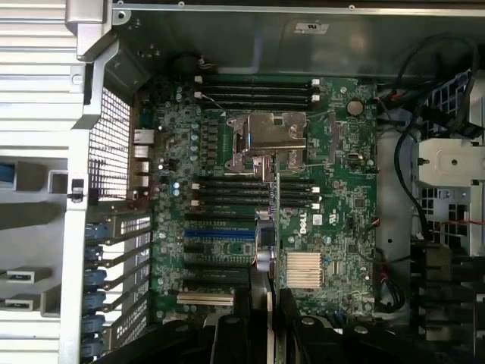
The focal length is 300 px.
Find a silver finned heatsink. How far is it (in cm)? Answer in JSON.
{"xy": [301, 270], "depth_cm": 38.0}
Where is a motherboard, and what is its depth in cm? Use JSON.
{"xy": [334, 197], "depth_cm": 38.4}
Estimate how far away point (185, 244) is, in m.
0.38
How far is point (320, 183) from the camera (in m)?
0.39
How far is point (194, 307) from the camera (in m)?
0.38
